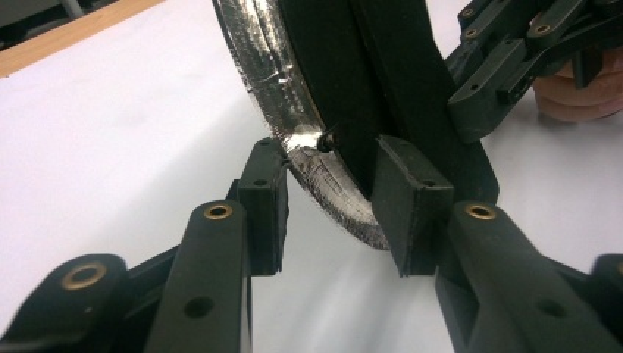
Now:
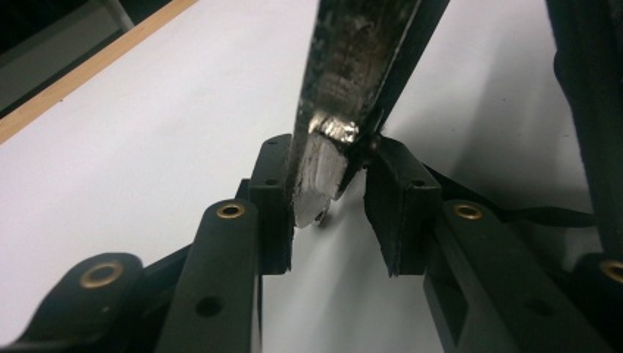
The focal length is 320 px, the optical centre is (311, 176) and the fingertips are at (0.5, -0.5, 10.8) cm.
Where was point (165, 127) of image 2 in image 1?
[128, 117]
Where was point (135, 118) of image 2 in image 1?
[96, 105]
